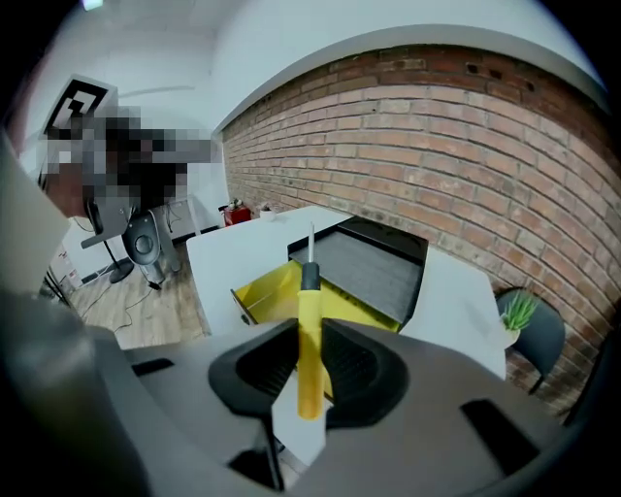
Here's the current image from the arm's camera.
> So how far away from us is the spot at pixel column 208, row 149 in this picture? (Unit: centimeters)
about 147.4 cm
> Range to the spot at pixel column 342, row 292? (Unit: centimeters)
about 23.9 cm
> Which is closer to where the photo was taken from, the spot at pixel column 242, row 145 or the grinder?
no grinder in this image
